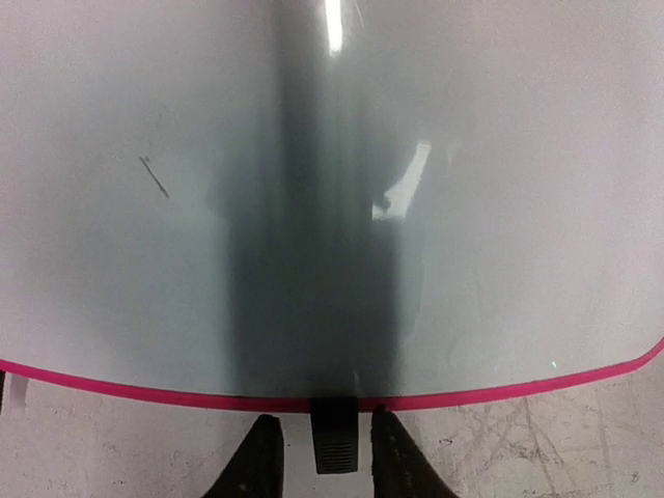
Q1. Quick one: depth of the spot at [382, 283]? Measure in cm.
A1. 11.3 centimetres

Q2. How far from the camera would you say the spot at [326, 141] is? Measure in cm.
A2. 9.2 centimetres

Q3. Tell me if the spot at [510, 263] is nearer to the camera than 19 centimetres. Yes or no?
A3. yes

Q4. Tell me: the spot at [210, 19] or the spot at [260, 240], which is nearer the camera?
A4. the spot at [210, 19]

